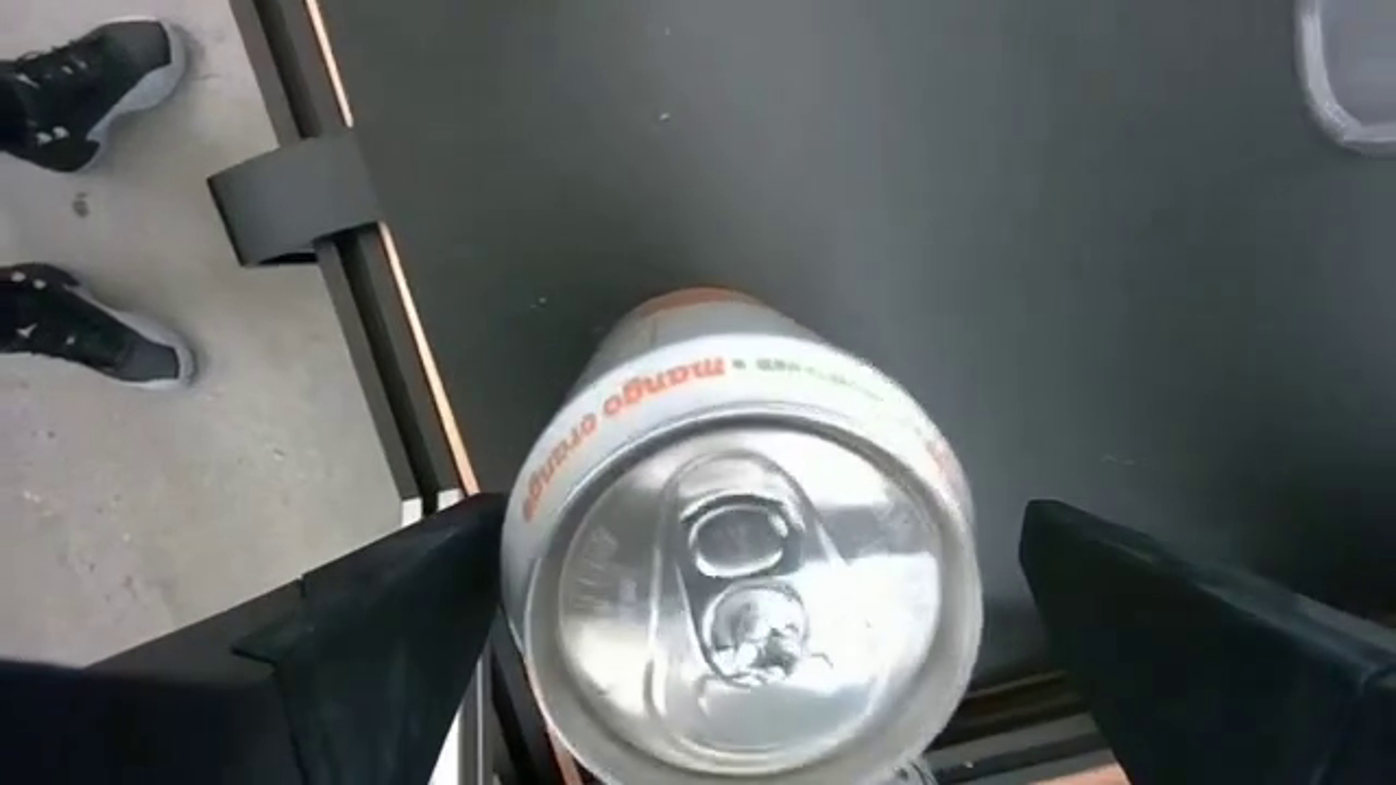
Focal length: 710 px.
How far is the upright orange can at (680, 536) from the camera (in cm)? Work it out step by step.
Actual size ≈ 5.8 cm
Endpoints: (504, 536), (971, 536)
Size in the image = 971 - 504 = 467 px
Distance = focal length · actual size / size in the image = 710 · 5.8 / 467 = 8.8 cm
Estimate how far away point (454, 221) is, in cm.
20.4
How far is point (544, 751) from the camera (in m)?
0.236
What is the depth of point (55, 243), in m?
1.052
